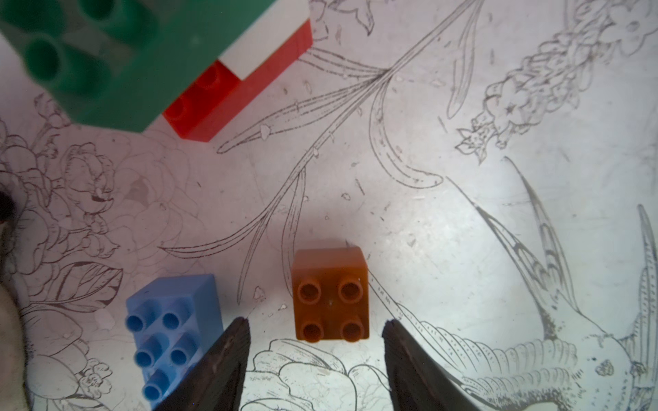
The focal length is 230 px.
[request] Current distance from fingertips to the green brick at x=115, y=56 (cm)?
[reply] 10.1
